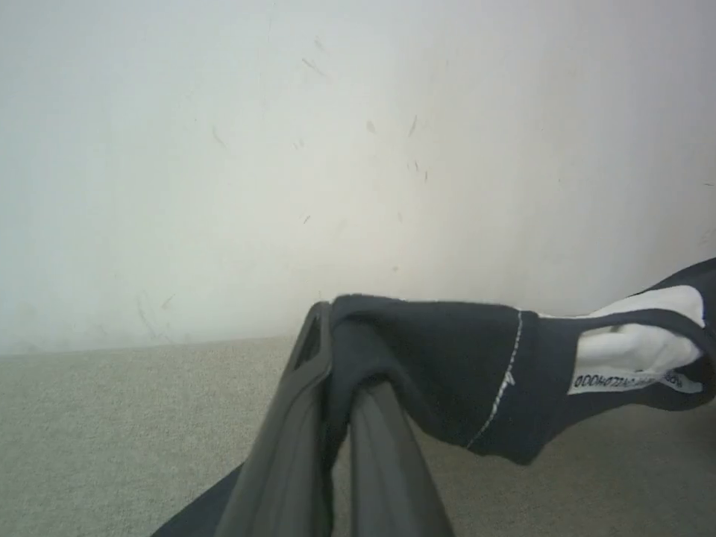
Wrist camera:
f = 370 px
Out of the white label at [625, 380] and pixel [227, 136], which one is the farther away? Pixel [227, 136]
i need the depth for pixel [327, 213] About 54.1cm
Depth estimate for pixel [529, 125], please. About 56.8cm
